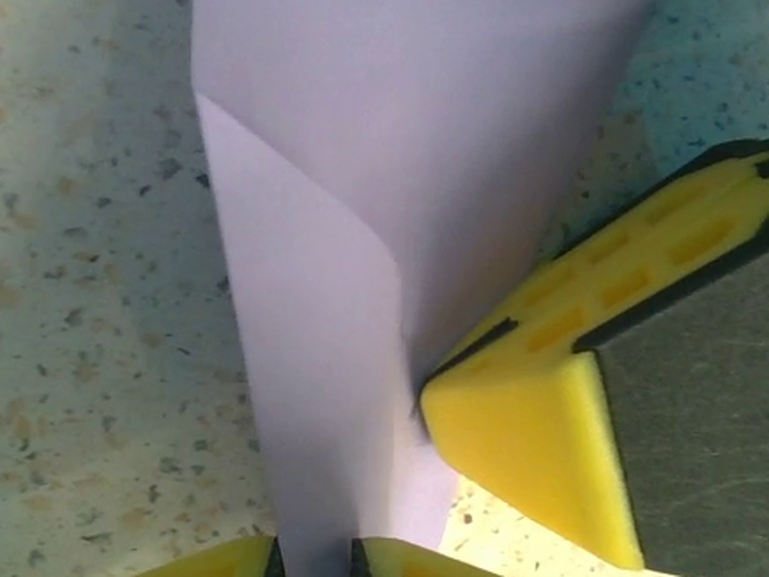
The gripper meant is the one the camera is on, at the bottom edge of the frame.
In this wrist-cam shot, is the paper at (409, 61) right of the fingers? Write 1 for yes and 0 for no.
1
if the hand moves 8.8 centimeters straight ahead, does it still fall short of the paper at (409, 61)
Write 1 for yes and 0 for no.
0
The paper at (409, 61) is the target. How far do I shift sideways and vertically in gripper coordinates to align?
right: 1.5 centimeters, up: 5.8 centimeters
